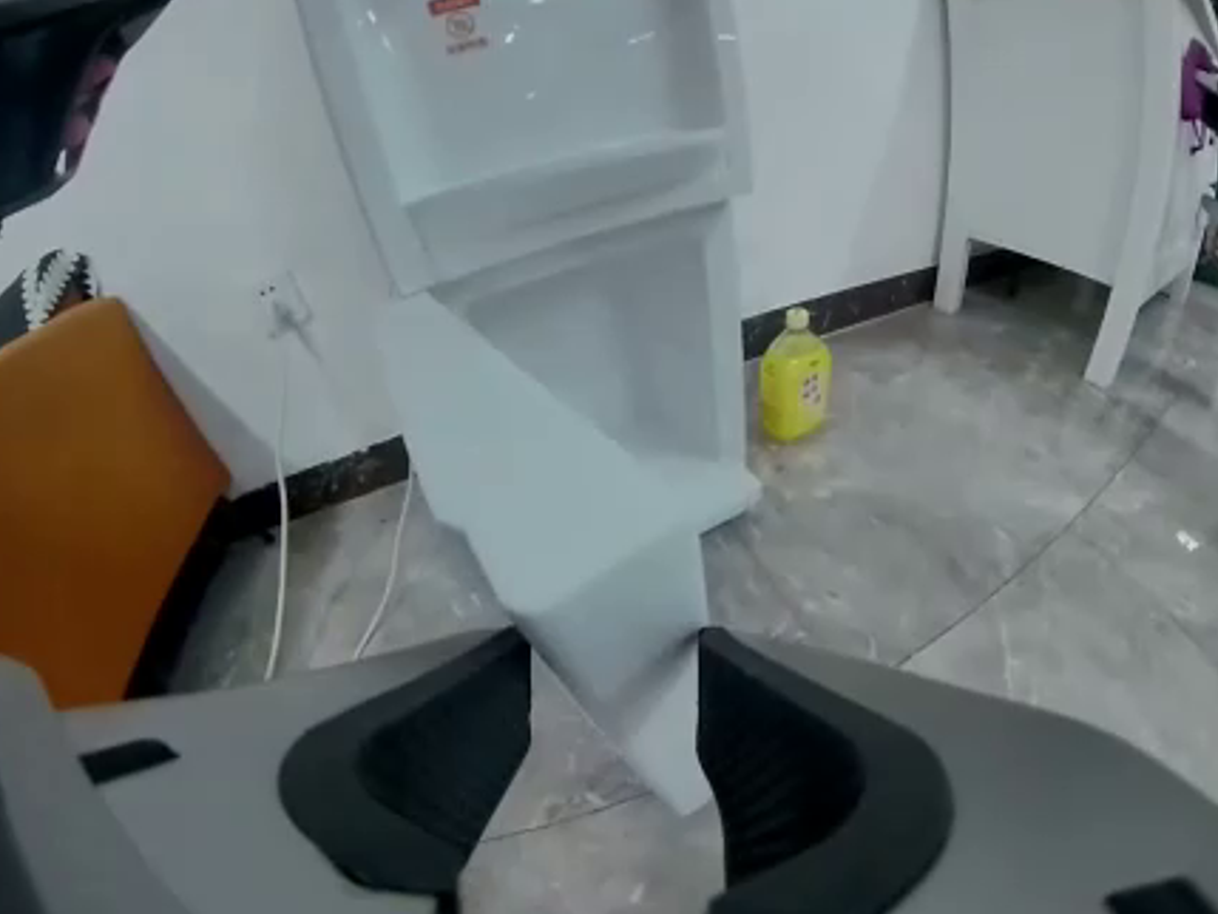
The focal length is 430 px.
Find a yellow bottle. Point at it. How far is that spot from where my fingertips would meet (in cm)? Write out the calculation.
Where the fingertips would meet: at (594, 635), depth ≈ 10.7 cm
Yellow bottle: at (793, 381), depth ≈ 59.9 cm
Ahead = object depth - fingertip depth = 59.9 - 10.7 = 49.2 cm
Right of the fingertips ≈ 25.8 cm
Down from the fingertips ≈ -12.9 cm
Total distance = √(ahead² + right² + down²) = √(49.2² + 25.8² + (-12.9)²) = 57.0 cm
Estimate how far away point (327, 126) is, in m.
0.439
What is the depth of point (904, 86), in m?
0.624
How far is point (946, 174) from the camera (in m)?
0.761
